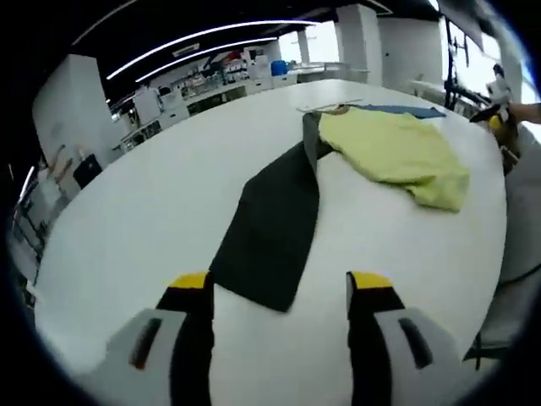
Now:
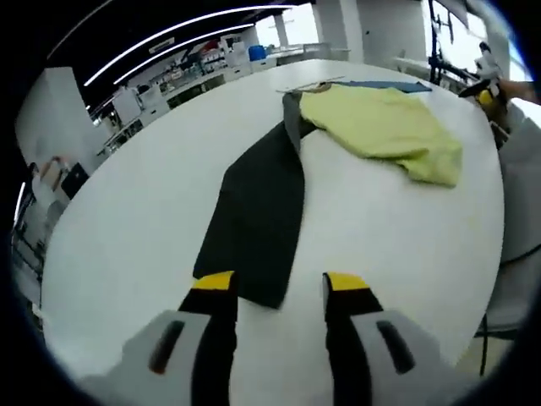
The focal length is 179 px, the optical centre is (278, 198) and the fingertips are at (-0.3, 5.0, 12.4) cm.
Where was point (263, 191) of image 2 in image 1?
[280, 206]
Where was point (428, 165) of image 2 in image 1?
[434, 190]
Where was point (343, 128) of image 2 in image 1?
[358, 150]
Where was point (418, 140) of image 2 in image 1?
[428, 166]
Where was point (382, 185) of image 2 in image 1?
[391, 209]
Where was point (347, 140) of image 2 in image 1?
[359, 162]
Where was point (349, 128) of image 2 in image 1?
[364, 151]
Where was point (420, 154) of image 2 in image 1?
[428, 180]
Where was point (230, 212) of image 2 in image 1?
[247, 222]
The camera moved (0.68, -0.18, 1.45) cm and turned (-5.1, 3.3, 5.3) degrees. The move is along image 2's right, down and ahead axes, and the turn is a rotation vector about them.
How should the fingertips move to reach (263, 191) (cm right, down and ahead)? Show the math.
Match in image 1: (280, 206)
Lens distortion: small
Corrected for the turn = (280, 206) rotated by (5.1, -3.3, -5.3) degrees = (270, 190)
Shift in x = 270 - 263 = 7 px, too small to triangulate
Estimated depth ≈ 20.1 cm
Right of the camera = (x - centre x) × depth / focal length = (263 - 278) × 20.1 / 179 = -1.7 cm
Down from the camera = (y - centre y) × depth / focal length = (191 - 198) × 20.1 / 179 = -0.8 cm
Offset = (right, down, depth) - fingertips = (-1.7, -0.8, 20.1) - (-0.3, 5.0, 12.4) = (-1.4, -5.8, 7.7) cm
If I closed now, would that point be between the fingertips? no
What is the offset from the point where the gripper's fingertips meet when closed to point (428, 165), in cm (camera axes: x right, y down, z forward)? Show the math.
Match in image 1: (434, 190)
Lens distortion: too large to triangulate
Estimated depth ≈ 15.7 cm
Right of the camera ≈ 18.1 cm
Down from the camera ≈ -4.0 cm
Offset = (right, down, depth) - fingertips = (18.1, -4.0, 15.7) - (-0.3, 5.0, 12.4) = (18.4, -9.0, 3.3) cm
If I closed now, would that point be between the fingertips? no
